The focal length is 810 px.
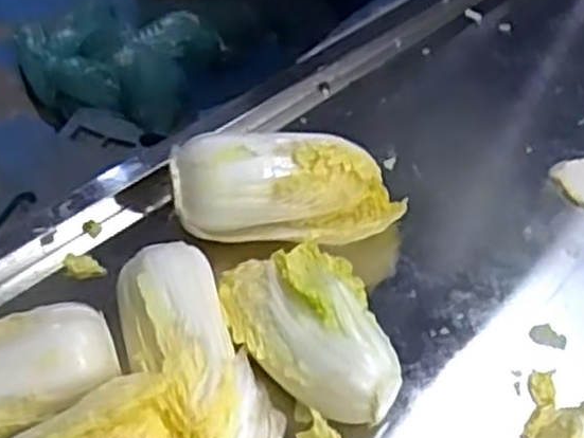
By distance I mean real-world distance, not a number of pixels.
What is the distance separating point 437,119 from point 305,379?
0.842ft

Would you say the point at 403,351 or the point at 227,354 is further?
the point at 403,351

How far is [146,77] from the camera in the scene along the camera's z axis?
1.682m

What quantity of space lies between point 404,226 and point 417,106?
4.68 inches

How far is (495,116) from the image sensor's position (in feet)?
2.011

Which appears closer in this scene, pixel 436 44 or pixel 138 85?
pixel 436 44

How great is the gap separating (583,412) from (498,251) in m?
0.121

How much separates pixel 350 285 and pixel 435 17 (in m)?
0.312

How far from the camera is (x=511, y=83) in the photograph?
0.643 m

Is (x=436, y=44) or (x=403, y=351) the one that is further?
(x=436, y=44)

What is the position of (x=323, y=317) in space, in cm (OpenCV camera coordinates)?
(1.7, 5.3, 44.0)

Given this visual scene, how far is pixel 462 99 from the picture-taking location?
621 mm

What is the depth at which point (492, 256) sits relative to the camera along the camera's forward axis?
530mm

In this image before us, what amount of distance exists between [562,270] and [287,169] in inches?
7.43

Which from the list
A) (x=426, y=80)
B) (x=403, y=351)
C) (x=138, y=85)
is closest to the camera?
(x=403, y=351)

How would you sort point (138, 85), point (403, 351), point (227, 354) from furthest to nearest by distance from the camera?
point (138, 85) > point (403, 351) > point (227, 354)

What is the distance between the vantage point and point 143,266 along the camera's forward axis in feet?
1.504

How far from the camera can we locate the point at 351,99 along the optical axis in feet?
2.061

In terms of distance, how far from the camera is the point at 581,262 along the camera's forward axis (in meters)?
0.530

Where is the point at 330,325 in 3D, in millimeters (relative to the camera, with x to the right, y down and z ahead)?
(20, 57, 439)

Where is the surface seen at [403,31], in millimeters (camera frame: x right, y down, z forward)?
(91, -153, 658)

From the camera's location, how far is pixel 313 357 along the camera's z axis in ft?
1.417

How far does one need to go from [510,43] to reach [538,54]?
0.081 ft
